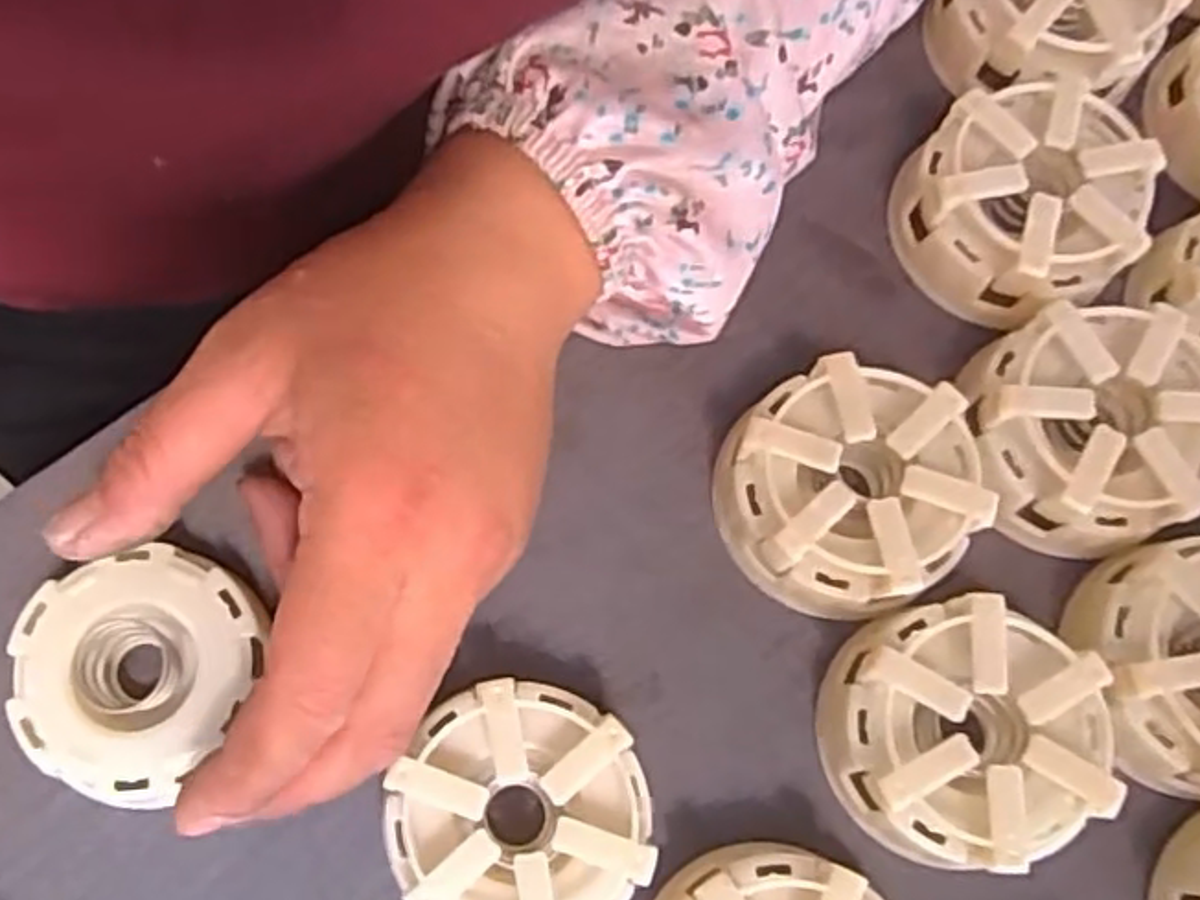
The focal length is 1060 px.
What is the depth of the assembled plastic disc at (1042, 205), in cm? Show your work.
Edge pixels: (887, 205), (1151, 205)
Physical size ~ 7.6 cm
Apparent size = 1151 - 887 = 264 px
Distance = focal length * physical size / apparent size = 1060 * 7.6 / 264 = 30.5 cm
